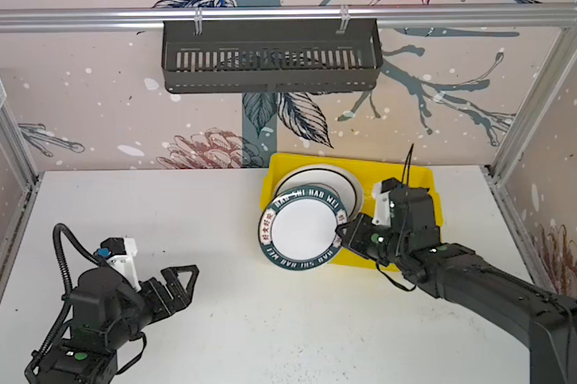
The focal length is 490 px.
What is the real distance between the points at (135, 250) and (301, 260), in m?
0.326
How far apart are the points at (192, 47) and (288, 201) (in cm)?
36.2
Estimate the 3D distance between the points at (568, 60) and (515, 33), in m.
0.126
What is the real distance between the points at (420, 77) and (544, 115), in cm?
30.7
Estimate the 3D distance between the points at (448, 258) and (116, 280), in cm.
45.4
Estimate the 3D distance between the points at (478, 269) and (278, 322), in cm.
44.1
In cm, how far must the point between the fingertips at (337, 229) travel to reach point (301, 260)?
9.2
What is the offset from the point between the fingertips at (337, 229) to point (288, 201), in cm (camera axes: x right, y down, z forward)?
-8.8, -5.6, 6.6
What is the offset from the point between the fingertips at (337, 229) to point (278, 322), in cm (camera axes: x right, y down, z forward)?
-11.0, 18.6, 3.5
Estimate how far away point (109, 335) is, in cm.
64.8
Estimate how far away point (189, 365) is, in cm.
91.8
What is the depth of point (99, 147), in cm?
124.0
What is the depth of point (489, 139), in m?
1.236
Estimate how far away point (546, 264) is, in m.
1.107
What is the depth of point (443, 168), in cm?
125.1
